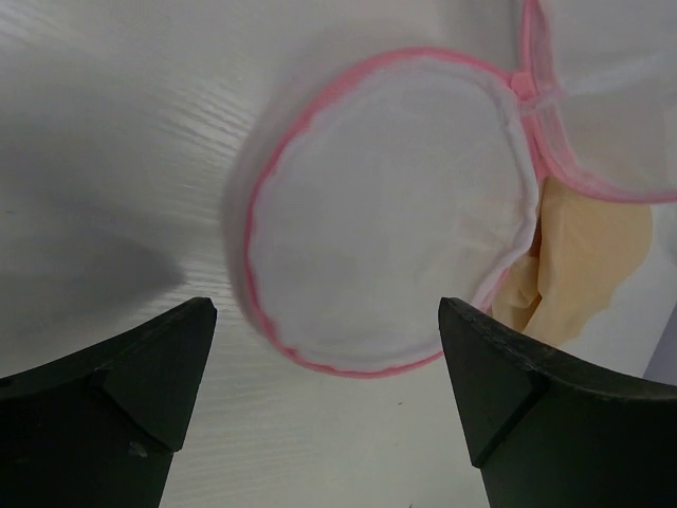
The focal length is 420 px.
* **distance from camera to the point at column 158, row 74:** 12.6 cm
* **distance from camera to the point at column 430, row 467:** 31.0 cm
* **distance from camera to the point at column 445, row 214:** 22.7 cm
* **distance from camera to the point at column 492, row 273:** 26.5 cm
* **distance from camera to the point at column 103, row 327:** 13.9 cm
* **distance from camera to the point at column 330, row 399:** 21.9 cm
